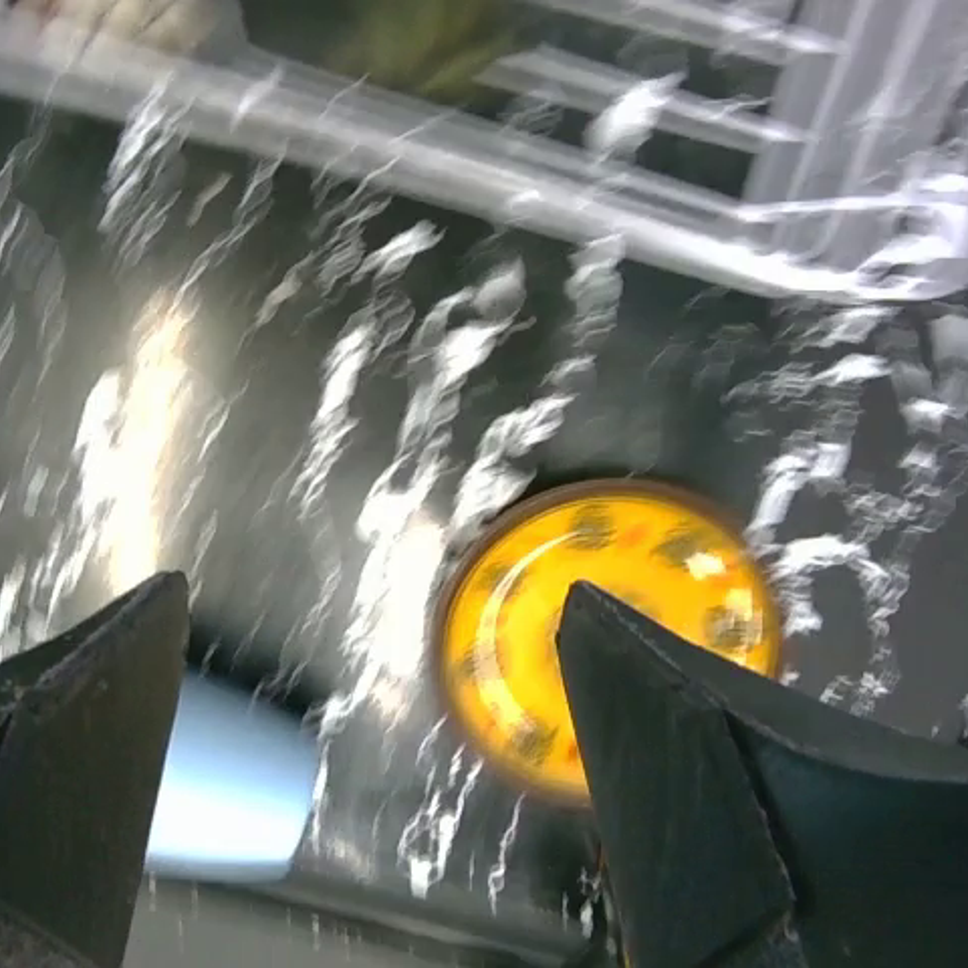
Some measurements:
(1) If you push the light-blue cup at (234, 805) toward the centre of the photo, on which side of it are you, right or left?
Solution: Left.
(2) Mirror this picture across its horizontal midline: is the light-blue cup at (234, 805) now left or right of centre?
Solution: Left.
